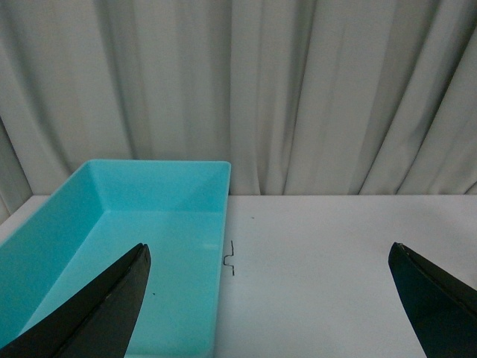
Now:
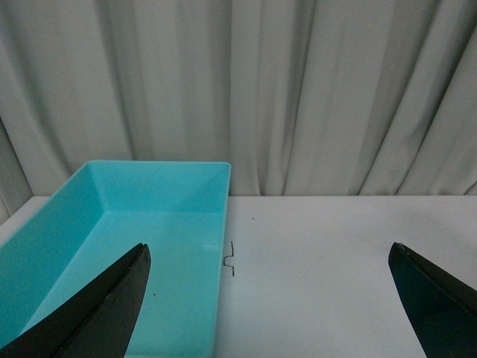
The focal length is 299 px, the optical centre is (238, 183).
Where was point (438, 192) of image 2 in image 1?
[438, 192]
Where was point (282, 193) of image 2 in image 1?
[283, 192]
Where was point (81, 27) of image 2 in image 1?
[81, 25]
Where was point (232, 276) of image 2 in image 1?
[232, 275]
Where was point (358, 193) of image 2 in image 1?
[359, 192]
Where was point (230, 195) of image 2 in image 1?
[230, 195]
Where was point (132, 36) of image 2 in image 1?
[132, 35]
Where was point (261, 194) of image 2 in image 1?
[261, 193]
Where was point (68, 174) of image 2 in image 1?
[68, 173]
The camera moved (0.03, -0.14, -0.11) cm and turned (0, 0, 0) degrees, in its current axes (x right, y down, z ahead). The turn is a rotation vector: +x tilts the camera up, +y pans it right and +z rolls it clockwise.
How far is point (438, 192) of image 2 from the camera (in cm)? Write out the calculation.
Same point in image 1: (438, 192)
Lens distortion: small
Without the rotation = (438, 192) rotated by (0, 0, 0) degrees = (438, 192)
Disparity in x = 438 - 438 = 0 px, too small to triangulate
Estimated depth ≈ 61.2 cm
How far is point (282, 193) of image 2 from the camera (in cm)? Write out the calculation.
Same point in image 1: (283, 192)
Lens distortion: small
Without the rotation = (283, 192) rotated by (0, 0, 0) degrees = (283, 192)
Disparity in x = 283 - 282 = 1 px, too small to triangulate
Estimated depth ≈ 60.8 cm
